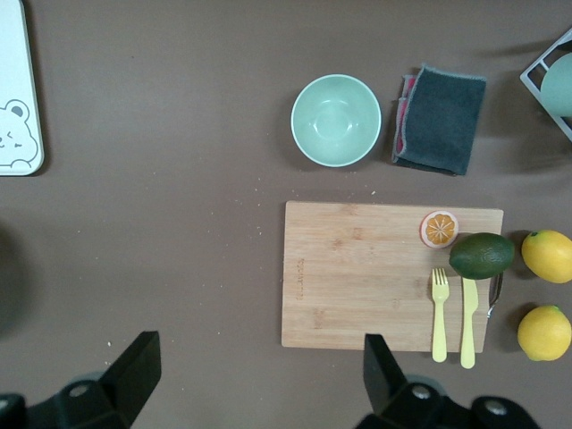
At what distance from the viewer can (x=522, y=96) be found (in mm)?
500

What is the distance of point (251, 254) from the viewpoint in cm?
54.9

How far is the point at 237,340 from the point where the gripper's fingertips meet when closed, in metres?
0.445

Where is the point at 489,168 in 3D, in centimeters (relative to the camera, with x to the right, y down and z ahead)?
(30.4, -7.2, 51.9)

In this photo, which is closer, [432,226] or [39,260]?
[432,226]

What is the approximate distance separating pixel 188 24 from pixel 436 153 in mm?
397

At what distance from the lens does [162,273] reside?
21.98 inches

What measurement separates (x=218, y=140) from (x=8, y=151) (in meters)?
0.322

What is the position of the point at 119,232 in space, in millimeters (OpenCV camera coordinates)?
(-269, 27, 547)

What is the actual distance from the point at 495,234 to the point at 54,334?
71.6cm

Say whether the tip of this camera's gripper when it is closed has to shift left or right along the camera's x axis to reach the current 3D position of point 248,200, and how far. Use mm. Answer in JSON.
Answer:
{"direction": "left", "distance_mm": 50}

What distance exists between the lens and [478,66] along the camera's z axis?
0.494 m

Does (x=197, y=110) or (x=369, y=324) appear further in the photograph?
(x=369, y=324)

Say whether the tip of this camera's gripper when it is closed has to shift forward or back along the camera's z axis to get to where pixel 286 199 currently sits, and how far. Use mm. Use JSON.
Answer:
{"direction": "forward", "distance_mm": 369}

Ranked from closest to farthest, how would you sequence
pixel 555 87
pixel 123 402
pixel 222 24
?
pixel 123 402 → pixel 555 87 → pixel 222 24

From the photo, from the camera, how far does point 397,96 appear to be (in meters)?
0.503

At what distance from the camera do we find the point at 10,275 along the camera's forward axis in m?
0.564

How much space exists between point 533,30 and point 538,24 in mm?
10

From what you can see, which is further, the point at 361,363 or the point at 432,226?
the point at 361,363

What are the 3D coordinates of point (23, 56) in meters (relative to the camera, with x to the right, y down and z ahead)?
(-0.384, -0.231, 0.498)

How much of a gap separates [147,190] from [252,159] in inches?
6.70

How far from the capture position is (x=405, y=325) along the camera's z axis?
0.552m

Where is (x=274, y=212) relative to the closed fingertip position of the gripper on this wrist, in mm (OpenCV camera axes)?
(-10, -65, 373)

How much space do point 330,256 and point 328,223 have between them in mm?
51

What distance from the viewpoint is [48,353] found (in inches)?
23.13

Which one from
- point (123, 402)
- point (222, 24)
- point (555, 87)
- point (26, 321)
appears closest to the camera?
point (123, 402)

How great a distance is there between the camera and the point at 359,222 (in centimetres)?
52.3
